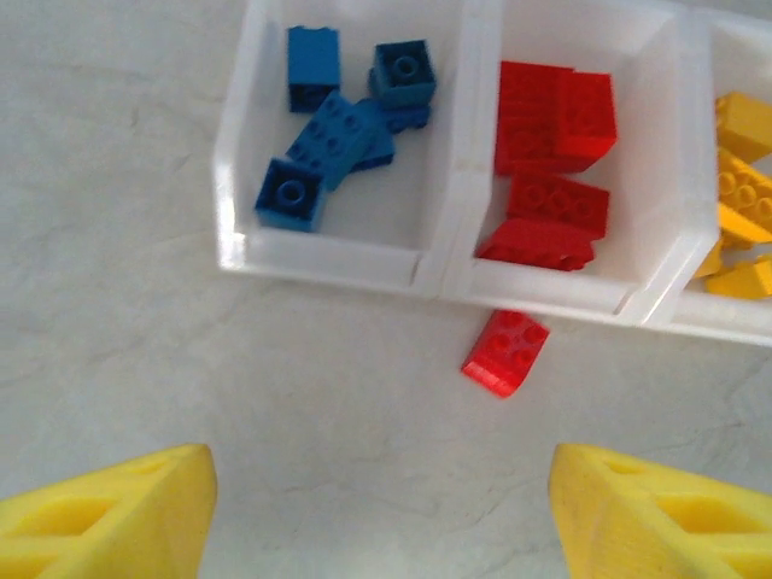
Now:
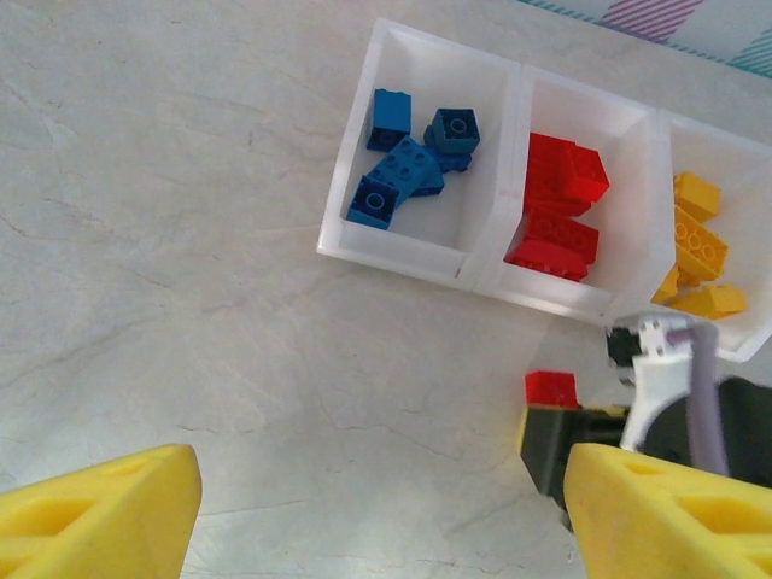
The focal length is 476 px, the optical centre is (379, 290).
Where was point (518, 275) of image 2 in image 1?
[495, 273]
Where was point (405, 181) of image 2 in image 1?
[336, 156]
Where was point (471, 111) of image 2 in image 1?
[422, 43]
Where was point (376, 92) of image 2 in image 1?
[291, 32]
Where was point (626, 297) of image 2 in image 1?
[648, 288]
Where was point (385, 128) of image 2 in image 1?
[304, 83]
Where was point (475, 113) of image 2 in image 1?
[429, 46]
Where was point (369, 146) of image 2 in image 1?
[293, 108]
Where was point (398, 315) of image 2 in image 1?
[345, 335]
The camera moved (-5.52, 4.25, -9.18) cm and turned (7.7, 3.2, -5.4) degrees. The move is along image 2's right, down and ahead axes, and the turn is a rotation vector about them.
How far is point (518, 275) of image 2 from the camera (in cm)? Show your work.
In image 1: (495, 273)
Lens distortion: small
Without the rotation = (495, 273) rotated by (-7.7, -3.2, 5.4) degrees = (466, 347)
Disparity in y = 347 − 275 = 72 px
Pixels from centre = 347 − 290 = 57 px
Depth = (focal length × move down − pixels from centre × move ahead) ÷ disparity = (476 × 4.25 − 57 × (-9.18)) ÷ 72 = (2023 − (-523.26)) ÷ 72 = 2546.26 ÷ 72 = 35.4 cm
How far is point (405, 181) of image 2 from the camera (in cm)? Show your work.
In image 1: (336, 156)
Lens distortion: small
Without the rotation = (336, 156) rotated by (-7.7, -3.2, 5.4) degrees = (320, 218)
Disparity in x = 320 − 405 = -85 px
Pixels from centre = 320 − 379 = -59 px
Depth = (focal length × move right − pixels from centre × move ahead) ÷ disparity = (476 × (-5.52) − (-59) × (-9.18)) ÷ (-85) = (-2627.52 − 541.62) ÷ (-85) = -3169.14 ÷ (-85) = 37.3 cm
